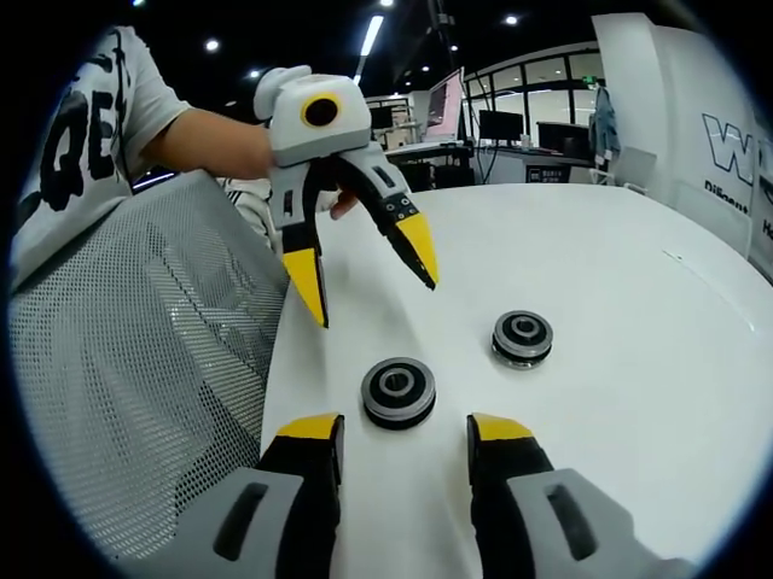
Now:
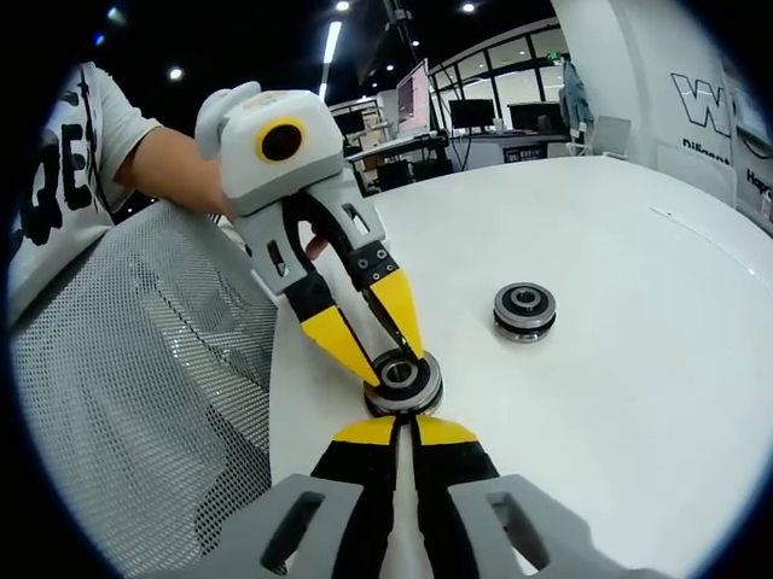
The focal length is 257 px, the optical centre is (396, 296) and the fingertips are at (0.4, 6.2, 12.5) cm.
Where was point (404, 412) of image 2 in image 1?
[397, 420]
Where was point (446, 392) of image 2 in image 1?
[438, 406]
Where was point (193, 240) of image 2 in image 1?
[209, 216]
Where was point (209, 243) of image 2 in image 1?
[224, 220]
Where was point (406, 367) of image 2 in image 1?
[404, 378]
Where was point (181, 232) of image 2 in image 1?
[198, 206]
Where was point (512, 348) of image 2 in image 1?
[507, 372]
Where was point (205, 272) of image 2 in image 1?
[216, 248]
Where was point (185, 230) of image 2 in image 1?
[202, 205]
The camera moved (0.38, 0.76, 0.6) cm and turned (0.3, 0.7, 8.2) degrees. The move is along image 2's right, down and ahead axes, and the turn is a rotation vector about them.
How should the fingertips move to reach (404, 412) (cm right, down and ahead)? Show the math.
In image 1: (397, 420)
Lens distortion: small
Corrected for the turn = (397, 420) rotated by (-0.3, -0.7, -8.2) degrees = (412, 420)
Shift in x = 412 - 404 = 8 px, too small to triangulate
Estimated depth: about 11.7 cm
Right of the camera: about 0.4 cm
Down from the camera: about 5.7 cm
Offset = (right, down, depth) - fingertips = (0.4, 5.7, 11.7) - (0.4, 6.2, 12.5) = (0.0, -0.5, -0.8) cm
Is that point where the fingertips would close? yes
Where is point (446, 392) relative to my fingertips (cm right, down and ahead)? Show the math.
In image 1: (438, 406)
Lens distortion: small
Corrected for the turn = (438, 406) rotated by (-0.3, -0.7, -8.2) degrees = (450, 400)
Shift in y = 400 - 392 = 8 px, too small to triangulate
Estimated depth: about 13.4 cm
Right of the camera: about 2.8 cm
Down from the camera: about 5.3 cm
Offset = (right, down, depth) - fingertips = (2.8, 5.3, 13.4) - (0.4, 6.2, 12.5) = (2.4, -0.9, 0.9) cm
Is that point where the fingertips would close? maybe
